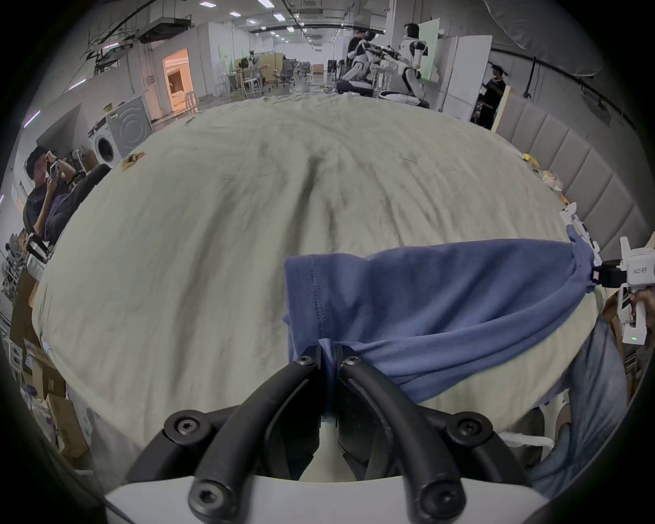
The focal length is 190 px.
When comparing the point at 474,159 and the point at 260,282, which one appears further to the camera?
the point at 474,159

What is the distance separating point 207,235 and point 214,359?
4.35 inches

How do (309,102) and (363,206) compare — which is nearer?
(363,206)

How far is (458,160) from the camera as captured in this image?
30.1 centimetres

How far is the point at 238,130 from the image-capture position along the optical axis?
0.325 metres

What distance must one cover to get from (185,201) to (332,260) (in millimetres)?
197

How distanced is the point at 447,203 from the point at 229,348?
268mm

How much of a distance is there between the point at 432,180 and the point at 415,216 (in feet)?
0.335

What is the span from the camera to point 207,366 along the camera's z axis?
0.097 m

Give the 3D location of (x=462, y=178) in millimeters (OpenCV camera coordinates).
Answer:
(226, -142, 255)

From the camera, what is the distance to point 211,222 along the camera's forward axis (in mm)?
166

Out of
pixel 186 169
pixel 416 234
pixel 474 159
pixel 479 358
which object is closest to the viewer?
pixel 479 358

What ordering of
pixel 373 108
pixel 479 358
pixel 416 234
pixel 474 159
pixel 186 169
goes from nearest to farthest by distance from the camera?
pixel 479 358, pixel 416 234, pixel 186 169, pixel 474 159, pixel 373 108

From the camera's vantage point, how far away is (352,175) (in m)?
0.219

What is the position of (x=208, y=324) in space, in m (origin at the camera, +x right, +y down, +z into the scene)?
(-0.082, 0.042, 0.113)

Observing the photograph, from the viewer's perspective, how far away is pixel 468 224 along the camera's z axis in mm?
190

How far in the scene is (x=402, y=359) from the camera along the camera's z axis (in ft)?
0.359

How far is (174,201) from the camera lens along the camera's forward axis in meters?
0.187

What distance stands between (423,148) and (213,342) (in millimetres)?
429

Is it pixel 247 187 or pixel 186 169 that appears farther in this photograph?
pixel 186 169

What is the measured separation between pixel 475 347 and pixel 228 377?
173 mm

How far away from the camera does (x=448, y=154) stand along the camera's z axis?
1.021ft

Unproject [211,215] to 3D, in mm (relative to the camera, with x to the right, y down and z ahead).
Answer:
(-119, -48, 171)
